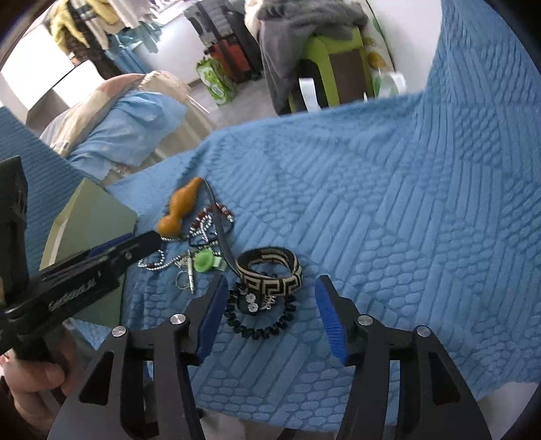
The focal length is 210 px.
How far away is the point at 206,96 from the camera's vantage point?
4.961 feet

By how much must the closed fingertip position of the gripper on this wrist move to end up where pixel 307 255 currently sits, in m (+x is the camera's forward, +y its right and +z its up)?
(0.040, 0.031, 0.012)

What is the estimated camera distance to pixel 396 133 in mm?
194

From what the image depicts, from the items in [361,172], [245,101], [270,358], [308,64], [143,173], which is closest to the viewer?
[270,358]

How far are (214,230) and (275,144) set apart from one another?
12.8cm

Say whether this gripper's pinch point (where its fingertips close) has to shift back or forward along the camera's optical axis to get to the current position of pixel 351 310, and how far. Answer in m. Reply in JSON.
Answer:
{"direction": "back", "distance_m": 0.049}

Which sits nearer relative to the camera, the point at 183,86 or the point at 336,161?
the point at 336,161

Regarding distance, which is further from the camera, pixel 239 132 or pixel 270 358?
pixel 239 132

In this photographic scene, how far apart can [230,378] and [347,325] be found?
4.99 inches

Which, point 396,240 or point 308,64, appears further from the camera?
point 308,64

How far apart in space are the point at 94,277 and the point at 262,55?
0.825 m

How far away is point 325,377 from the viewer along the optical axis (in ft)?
0.389

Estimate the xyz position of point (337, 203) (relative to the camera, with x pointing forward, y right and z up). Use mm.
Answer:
(182, 63, 20)

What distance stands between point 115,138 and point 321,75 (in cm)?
63.3

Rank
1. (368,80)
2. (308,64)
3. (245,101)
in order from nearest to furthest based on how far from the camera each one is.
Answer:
(308,64) < (368,80) < (245,101)

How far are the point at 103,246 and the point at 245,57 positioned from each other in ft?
5.290

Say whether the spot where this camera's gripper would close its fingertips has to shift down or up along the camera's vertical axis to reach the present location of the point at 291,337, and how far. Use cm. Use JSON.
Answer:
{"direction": "down", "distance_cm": 4.9}

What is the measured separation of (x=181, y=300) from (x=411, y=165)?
0.272m

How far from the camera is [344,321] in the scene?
7.4cm

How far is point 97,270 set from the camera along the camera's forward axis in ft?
0.267

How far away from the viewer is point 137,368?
5.3 cm

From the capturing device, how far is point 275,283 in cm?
13.9

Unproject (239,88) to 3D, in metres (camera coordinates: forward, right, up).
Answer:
(1.340, -0.227, 1.055)

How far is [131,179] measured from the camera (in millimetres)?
374

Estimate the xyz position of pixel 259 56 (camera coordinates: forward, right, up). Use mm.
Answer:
(1070, -60, 1161)

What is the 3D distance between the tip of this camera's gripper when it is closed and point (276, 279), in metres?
0.011

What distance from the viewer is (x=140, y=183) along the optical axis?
0.341m
